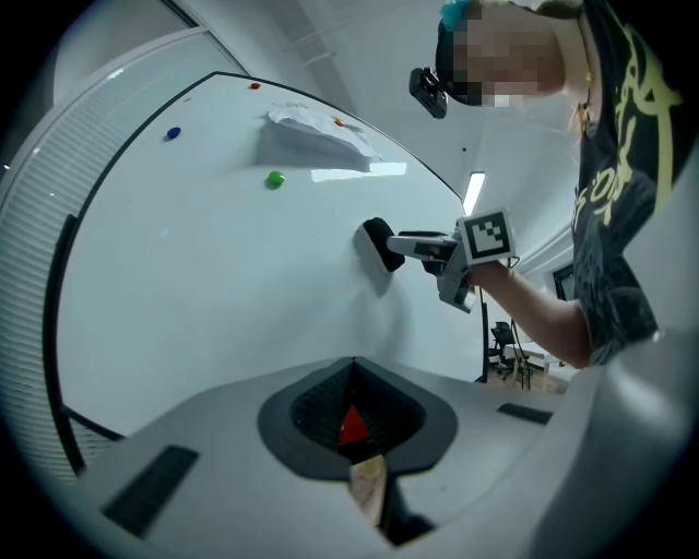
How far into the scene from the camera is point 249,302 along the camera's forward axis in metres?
0.210

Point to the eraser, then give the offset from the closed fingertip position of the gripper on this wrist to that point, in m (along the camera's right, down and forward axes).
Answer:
(379,241), offset (0.048, -0.120, 0.201)

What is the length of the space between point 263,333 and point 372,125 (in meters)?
2.974

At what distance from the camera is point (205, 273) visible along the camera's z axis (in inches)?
7.37

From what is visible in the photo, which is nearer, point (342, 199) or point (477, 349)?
point (342, 199)

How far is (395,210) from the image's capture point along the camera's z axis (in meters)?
0.409

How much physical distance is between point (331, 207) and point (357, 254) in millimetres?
108

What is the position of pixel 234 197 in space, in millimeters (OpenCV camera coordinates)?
(-193, -132, 224)

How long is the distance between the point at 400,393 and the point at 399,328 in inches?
10.87

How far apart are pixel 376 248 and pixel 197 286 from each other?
1.000ft

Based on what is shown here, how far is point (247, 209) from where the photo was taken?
9.16 inches

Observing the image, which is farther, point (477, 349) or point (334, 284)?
point (477, 349)

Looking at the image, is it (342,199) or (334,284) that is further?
(342,199)

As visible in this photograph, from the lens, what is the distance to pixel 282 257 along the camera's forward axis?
0.808ft

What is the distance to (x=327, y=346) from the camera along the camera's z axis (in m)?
0.248

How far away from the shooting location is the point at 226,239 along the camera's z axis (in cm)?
20.9

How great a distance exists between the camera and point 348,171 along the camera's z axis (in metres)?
0.360

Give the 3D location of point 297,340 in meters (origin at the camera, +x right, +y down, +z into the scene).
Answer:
(-0.079, 0.095, 0.230)
